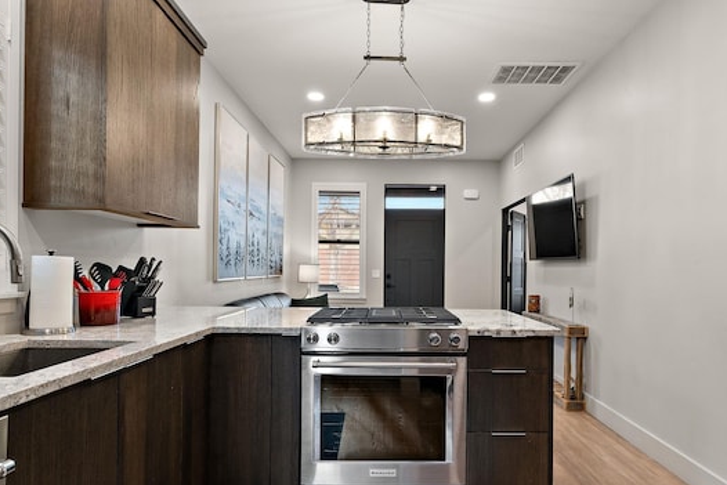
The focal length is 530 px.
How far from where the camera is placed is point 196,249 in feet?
13.0

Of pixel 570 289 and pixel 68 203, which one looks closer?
pixel 68 203

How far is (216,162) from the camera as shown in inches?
167

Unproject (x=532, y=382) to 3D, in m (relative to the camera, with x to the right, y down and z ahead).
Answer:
(0.76, 0.63, 2.31)

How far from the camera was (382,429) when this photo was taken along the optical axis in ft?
7.57

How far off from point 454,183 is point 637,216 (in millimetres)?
4269

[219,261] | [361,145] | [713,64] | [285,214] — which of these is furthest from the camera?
[285,214]

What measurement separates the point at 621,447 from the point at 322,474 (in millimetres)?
2109

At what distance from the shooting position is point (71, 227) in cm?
238

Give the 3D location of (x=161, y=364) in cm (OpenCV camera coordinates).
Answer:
(-71, 43, 185)

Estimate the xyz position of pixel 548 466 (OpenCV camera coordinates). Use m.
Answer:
(0.83, 1.00, 2.29)

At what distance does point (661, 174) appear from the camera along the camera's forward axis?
309cm

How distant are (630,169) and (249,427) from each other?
289 centimetres

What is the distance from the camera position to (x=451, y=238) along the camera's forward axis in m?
7.55

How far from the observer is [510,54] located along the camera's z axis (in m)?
3.95

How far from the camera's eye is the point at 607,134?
3.89m

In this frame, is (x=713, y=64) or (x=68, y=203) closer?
(x=68, y=203)

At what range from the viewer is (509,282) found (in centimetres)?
741

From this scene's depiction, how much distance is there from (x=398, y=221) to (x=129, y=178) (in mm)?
5672

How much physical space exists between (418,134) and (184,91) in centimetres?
124

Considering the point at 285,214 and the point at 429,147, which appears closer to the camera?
the point at 429,147

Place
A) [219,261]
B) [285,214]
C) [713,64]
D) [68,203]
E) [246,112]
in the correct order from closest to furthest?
[68,203] < [713,64] < [219,261] < [246,112] < [285,214]

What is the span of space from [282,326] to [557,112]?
12.7 feet
